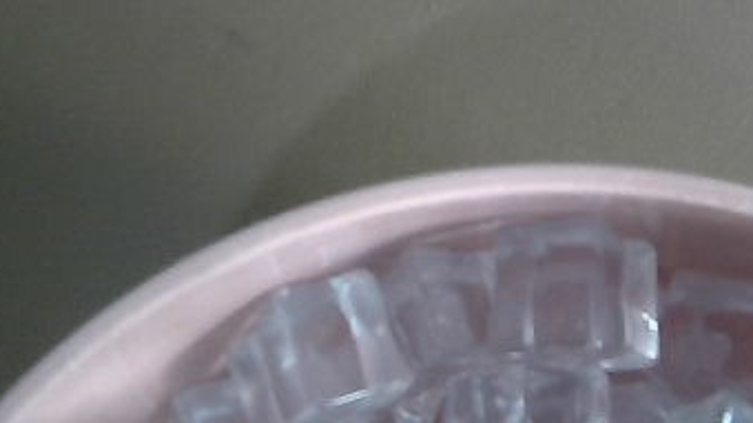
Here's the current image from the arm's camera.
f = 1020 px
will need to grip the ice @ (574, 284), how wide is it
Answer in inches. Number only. 1.1
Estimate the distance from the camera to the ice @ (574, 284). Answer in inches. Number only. 6.6
